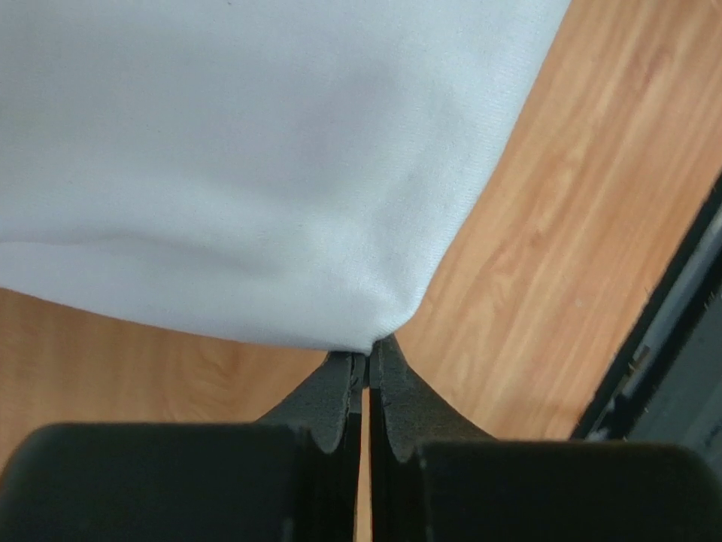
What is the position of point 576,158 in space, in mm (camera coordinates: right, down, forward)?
(77, -40, 173)

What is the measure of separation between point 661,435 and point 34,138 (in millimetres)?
308

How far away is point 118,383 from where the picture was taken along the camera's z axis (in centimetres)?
15.8

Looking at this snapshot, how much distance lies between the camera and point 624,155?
0.587 feet

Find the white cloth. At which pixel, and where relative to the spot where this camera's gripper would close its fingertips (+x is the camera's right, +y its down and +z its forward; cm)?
(198,169), offset (-4.6, -4.8, -1.6)

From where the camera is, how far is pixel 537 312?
0.199 meters

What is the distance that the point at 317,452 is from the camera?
4.0 centimetres

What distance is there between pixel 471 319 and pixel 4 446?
0.540 feet

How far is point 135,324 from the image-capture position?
0.151 meters

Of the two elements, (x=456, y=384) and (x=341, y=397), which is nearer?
(x=341, y=397)

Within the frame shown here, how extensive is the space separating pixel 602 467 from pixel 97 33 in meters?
0.135

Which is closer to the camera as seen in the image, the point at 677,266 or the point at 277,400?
the point at 277,400

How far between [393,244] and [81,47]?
0.092 metres

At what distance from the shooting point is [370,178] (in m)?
0.141

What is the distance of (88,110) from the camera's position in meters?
0.123

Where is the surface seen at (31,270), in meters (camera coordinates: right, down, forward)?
(-0.088, 0.000, 0.132)

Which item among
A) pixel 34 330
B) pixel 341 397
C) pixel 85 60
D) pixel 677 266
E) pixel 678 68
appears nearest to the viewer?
pixel 341 397

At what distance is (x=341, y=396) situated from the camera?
0.089m
